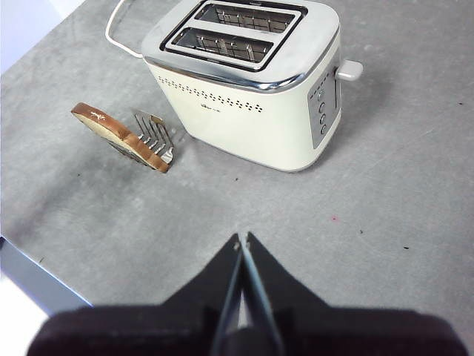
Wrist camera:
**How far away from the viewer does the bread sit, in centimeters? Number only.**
45.6

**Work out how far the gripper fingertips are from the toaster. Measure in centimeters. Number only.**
27.8

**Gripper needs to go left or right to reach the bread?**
left

